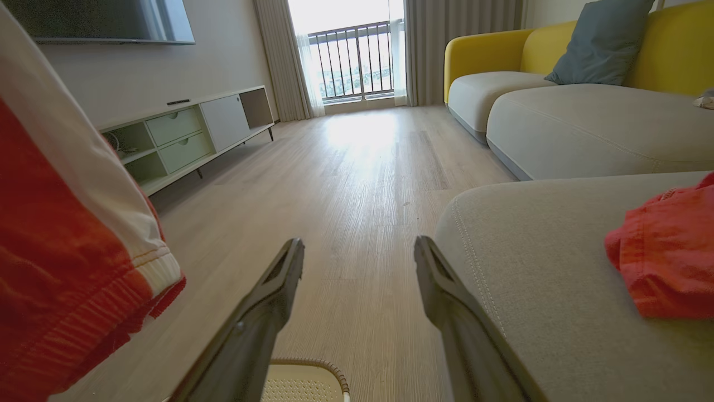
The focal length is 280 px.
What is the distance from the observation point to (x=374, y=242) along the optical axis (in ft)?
3.210

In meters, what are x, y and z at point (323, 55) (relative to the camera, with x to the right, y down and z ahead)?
(-0.392, -1.750, 3.320)

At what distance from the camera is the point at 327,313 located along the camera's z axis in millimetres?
725

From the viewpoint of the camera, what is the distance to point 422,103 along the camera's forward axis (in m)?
3.314

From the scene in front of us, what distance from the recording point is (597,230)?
0.313 metres

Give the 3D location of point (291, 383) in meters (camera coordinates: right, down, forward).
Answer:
(-0.103, 0.292, 0.435)

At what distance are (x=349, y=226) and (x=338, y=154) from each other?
0.966 metres

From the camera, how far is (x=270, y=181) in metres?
1.685

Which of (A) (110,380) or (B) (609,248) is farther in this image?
(A) (110,380)

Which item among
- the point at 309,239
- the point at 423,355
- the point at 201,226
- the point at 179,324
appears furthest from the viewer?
the point at 201,226

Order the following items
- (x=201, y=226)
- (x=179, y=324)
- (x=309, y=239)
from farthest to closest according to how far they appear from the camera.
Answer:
(x=201, y=226), (x=309, y=239), (x=179, y=324)

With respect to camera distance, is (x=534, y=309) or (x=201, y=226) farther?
(x=201, y=226)

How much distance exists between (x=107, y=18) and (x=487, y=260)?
205.7 cm

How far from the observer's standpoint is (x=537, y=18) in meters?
2.509

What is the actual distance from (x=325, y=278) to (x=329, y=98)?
3127 mm

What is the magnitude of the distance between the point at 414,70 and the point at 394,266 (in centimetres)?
291.9

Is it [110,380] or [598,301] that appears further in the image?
[110,380]

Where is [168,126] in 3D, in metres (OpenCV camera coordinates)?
(-0.991, -0.390, 1.435)

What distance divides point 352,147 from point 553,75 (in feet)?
4.219

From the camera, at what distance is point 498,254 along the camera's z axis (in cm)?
33.5

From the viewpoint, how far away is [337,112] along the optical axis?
351.8 cm

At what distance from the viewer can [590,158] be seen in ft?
2.293

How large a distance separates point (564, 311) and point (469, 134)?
1.868m
